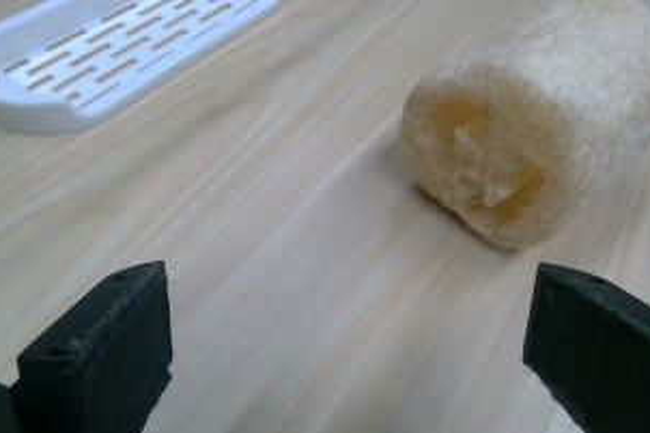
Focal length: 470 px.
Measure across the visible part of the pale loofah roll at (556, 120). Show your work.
Physical size ~ 5.3 cm
Edge pixels: (490, 44), (608, 181)
Size in the image = sqrt((608 - 490)**2 + (181 - 44)**2) = 181 px
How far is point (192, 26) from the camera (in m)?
0.231
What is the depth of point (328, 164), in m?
0.187
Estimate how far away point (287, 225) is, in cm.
17.0
